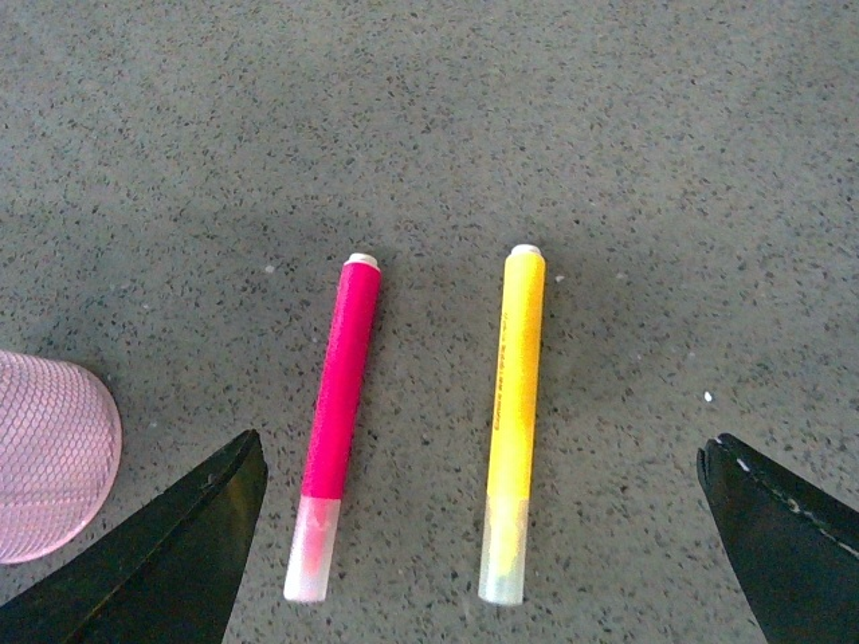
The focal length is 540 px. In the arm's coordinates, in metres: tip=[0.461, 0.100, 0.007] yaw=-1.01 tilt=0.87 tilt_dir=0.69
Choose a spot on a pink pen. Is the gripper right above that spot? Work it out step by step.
Pink pen: pixel (329, 448)
Going straight down, the gripper lands at: (488, 481)
Gap right in the picture ≈ -0.058 m
Gap up in the picture ≈ 0.011 m
Picture right, in the arm's axes = (cos(yaw), sin(yaw)) = (cos(-1.01), sin(-1.01)) = (0.532, -0.847)
Picture up, in the arm's axes = (-sin(yaw), cos(yaw)) = (0.847, 0.532)
Move = gap right · picture right + gap up · picture up = -0.058 · (0.532, -0.847) + 0.011 · (0.847, 0.532) = (-0.022, 0.055) m
Target = tip + move = (0.461, 0.100) + (-0.022, 0.055) = (0.439, 0.155) m
Length of the move = √((-0.022)² + 0.055²) = 0.059 m
Lined up (within 0.02 m)? 0.059 ≥ 0.02, so no
